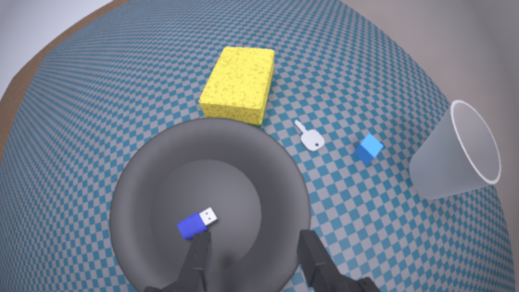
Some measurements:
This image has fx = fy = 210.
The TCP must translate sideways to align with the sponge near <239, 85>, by 1.0 centimetres left.
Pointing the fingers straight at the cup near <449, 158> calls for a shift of 16.7 centimetres right and 5.9 centimetres up.
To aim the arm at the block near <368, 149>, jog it 11.6 centimetres right and 4.8 centimetres up.
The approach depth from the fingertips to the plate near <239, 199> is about 6.3 centimetres.
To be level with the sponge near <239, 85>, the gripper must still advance 11.1 centimetres.
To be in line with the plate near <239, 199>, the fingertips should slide 1.0 centimetres left.
